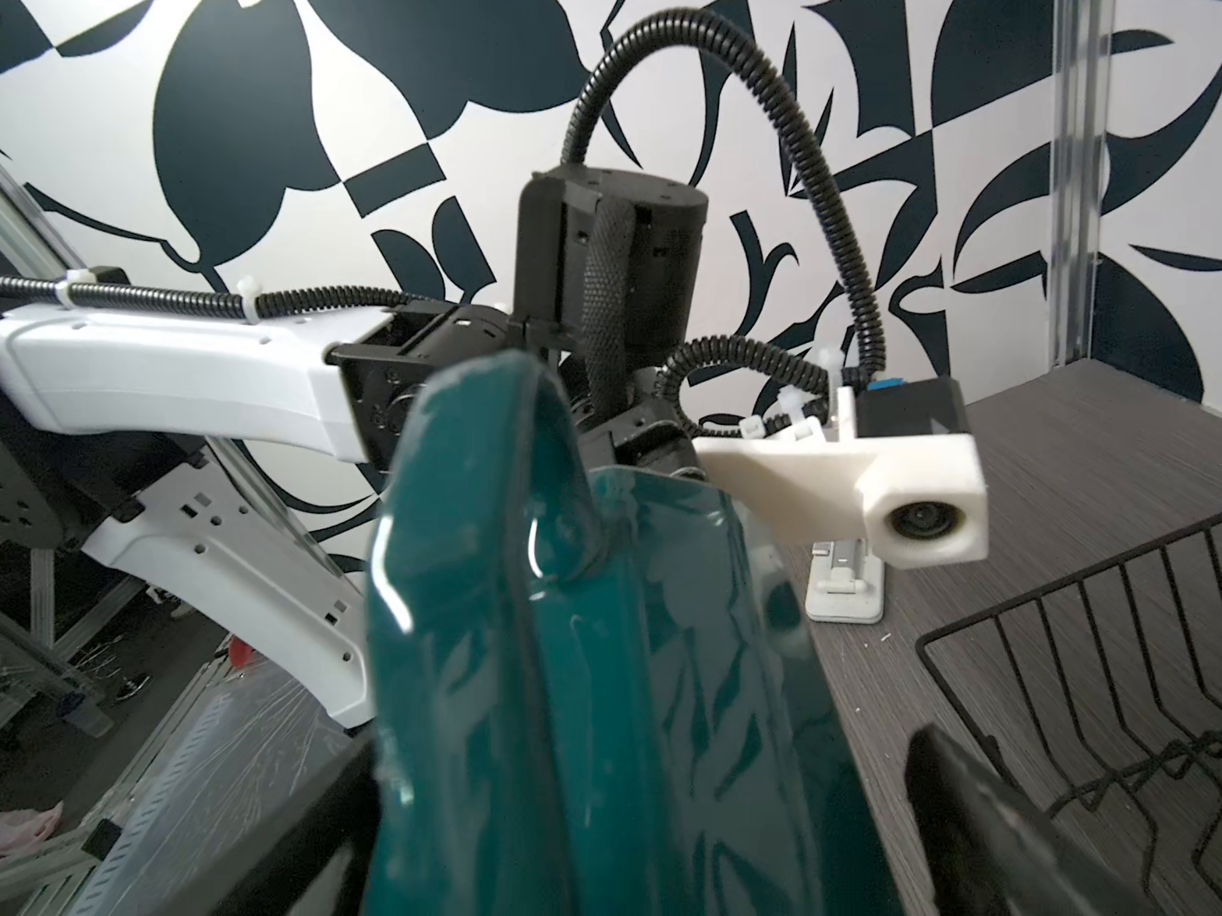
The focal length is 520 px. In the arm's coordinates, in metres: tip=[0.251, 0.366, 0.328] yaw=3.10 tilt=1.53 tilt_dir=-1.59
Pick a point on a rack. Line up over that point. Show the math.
Rack: at (1199, 693)
Where the gripper would land: (648, 752)
Offset right in the image ≈ 0.269 m
Offset up in the image ≈ 0.162 m
Image right, in the arm's axes = (cos(yaw), sin(yaw)) = (cos(3.10), sin(3.10)) = (-0.999, 0.042)
Image up, in the arm's axes = (-sin(yaw), cos(yaw)) = (-0.042, -0.999)
Move = offset right × image right + offset up × image up = 0.269 × (-0.999, 0.042) + 0.162 × (-0.042, -0.999) = (-0.276, -0.151) m
New position = tip + move = (0.251, 0.366) + (-0.276, -0.151) = (-0.025, 0.215) m
Distance to move = √((-0.276)² + (-0.151)²) = 0.315 m
Lined up already (within 0.02 m)? 0.315 ≥ 0.02, so no
